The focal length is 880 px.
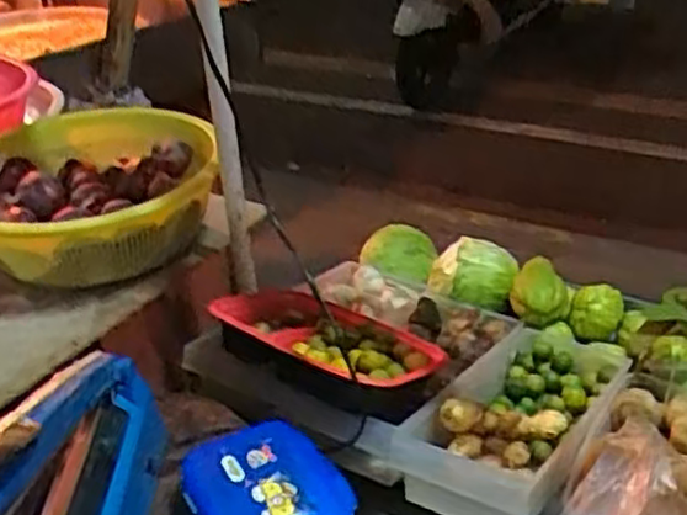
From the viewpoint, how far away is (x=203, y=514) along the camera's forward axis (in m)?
0.684

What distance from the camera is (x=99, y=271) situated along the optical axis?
3.012 ft

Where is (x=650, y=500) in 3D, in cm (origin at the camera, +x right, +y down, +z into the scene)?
(23.8, 18.9, 66.6)

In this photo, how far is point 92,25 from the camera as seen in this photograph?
1.733m

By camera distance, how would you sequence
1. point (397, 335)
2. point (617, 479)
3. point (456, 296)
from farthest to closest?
1. point (456, 296)
2. point (397, 335)
3. point (617, 479)

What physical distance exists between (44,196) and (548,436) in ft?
1.841

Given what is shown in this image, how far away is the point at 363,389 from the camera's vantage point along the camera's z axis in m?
0.753

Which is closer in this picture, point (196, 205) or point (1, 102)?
point (196, 205)

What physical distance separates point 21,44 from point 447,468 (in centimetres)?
133.2

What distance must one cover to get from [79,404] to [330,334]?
247mm

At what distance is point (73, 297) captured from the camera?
2.981 ft

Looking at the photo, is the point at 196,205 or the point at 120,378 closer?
the point at 120,378

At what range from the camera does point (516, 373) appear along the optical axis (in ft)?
3.012

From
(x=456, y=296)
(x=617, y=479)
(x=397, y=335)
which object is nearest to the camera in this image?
(x=617, y=479)

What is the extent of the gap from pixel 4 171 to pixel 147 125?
169mm

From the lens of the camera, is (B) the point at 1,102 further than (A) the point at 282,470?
Yes

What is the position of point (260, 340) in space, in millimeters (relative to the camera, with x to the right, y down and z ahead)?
(-73, 74, 796)

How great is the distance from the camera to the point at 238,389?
860mm

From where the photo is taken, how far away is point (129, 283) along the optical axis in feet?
2.987

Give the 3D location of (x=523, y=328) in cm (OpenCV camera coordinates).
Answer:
(19.7, 7.7, 94.7)

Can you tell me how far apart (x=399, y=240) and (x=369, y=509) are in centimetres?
36.0

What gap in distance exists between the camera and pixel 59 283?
0.915 metres

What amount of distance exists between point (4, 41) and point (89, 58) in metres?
0.383
